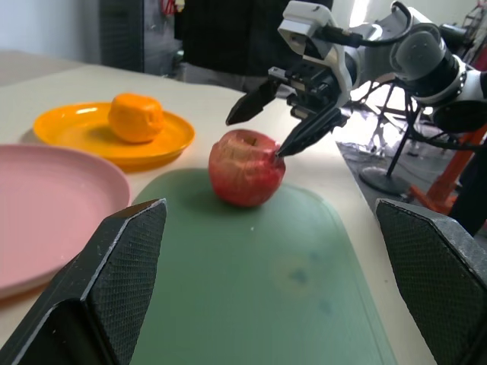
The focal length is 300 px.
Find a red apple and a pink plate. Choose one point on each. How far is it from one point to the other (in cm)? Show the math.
Red apple: pixel (246, 169), depth ~ 27.0 cm
Pink plate: pixel (58, 192), depth ~ 27.2 cm
Offset across the image ~ 17.4 cm
Depth offset = 27.2 - 27.0 = 0.2 cm
Distance = sqrt(offset across the image**2 + depth offset**2) = sqrt(17.4**2 + 0.2**2) = 17.4 cm
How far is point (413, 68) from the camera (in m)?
0.331
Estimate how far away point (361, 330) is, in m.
0.206
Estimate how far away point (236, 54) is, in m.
0.878
